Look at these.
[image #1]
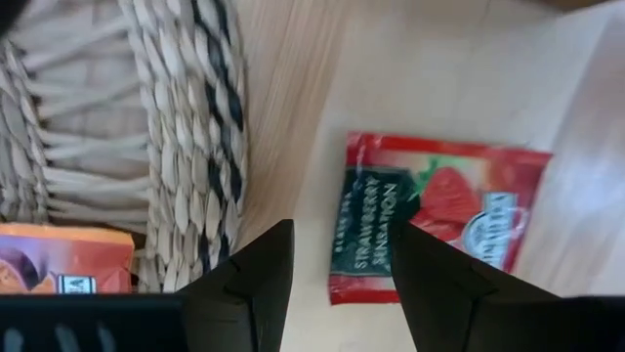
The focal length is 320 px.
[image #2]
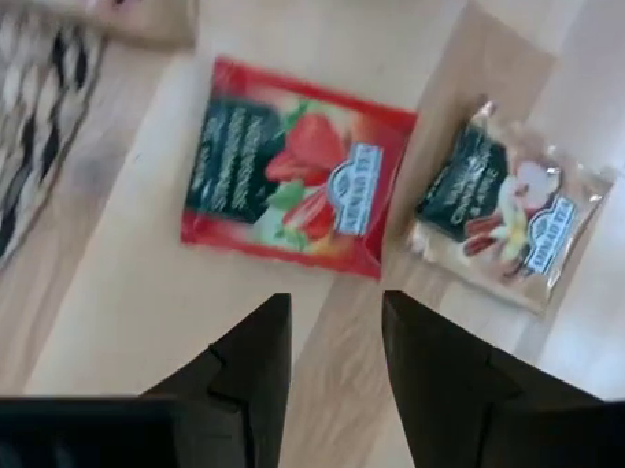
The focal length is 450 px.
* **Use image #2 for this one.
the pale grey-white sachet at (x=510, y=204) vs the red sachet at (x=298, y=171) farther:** pale grey-white sachet
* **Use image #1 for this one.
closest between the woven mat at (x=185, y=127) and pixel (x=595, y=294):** woven mat at (x=185, y=127)
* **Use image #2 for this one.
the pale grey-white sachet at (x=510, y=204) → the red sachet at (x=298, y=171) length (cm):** 9.2
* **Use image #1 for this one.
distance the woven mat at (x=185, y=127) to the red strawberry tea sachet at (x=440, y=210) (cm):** 9.2
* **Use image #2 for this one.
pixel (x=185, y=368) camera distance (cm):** 6.8
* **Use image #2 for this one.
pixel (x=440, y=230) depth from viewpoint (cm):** 17.7
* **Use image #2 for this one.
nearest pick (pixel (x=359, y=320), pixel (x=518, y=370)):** pixel (x=518, y=370)
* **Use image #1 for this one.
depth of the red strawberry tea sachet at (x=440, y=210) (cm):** 11.5
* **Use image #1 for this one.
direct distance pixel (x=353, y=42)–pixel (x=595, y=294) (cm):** 15.4
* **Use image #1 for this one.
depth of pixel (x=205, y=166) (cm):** 10.3
